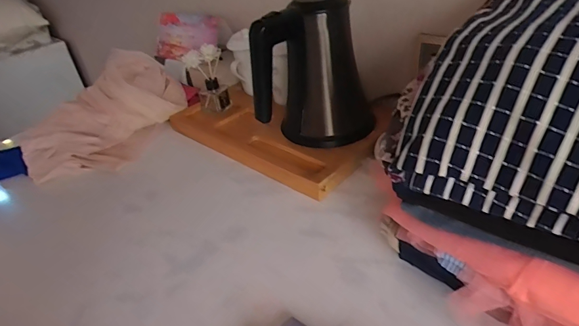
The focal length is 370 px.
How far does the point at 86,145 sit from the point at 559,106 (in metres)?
0.665

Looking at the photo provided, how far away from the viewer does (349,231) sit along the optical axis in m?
0.463

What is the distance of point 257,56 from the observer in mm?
491

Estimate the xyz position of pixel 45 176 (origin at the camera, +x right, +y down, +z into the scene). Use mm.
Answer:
(-400, 22, 608)

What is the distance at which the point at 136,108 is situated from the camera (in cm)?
69.8

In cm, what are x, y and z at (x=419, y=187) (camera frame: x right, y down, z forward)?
(8.8, 1.7, 25.1)

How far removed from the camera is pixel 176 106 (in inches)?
29.34

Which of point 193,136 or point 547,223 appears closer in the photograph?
point 547,223

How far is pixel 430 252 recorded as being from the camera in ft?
1.100

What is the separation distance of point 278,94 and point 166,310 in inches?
15.88

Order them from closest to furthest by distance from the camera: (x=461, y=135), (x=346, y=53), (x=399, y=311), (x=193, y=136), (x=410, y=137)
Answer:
1. (x=461, y=135)
2. (x=410, y=137)
3. (x=399, y=311)
4. (x=346, y=53)
5. (x=193, y=136)

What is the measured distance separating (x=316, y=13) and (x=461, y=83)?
0.309 metres

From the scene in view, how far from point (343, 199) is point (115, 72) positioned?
52.4cm

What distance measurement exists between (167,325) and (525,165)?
1.164ft

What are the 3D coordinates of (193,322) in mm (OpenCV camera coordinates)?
(-98, 163, 380)

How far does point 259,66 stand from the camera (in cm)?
49.7

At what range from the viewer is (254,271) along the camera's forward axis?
424 millimetres

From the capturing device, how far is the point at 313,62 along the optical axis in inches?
20.81

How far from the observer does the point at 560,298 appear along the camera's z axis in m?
0.258

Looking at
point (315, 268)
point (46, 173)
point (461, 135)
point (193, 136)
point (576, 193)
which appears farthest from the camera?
point (193, 136)

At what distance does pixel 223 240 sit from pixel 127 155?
0.314 metres

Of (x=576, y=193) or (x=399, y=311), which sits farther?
(x=399, y=311)
